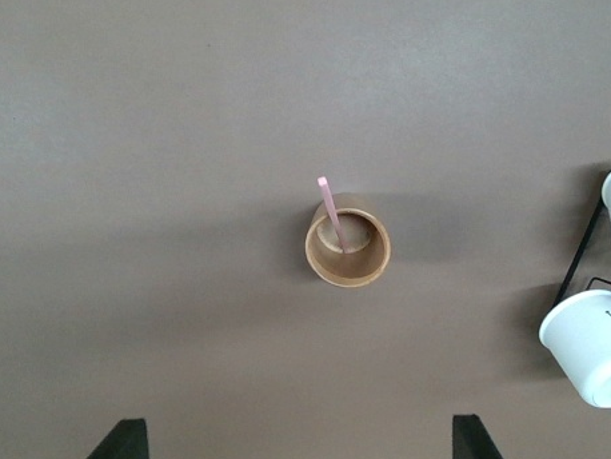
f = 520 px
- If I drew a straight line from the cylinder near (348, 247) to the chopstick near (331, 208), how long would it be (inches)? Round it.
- around 3 in
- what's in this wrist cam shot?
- A round brown wooden-looking cup with a pink stick in it sits on a plain grey-brown surface, with white cups and a thin black frame at the right edge and dark gripper tips at the bottom.
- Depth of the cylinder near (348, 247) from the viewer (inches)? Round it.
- around 23 in
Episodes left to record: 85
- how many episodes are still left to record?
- There are 85 episodes left to record.
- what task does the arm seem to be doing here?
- Possibly reaching for the cup or the stick in it
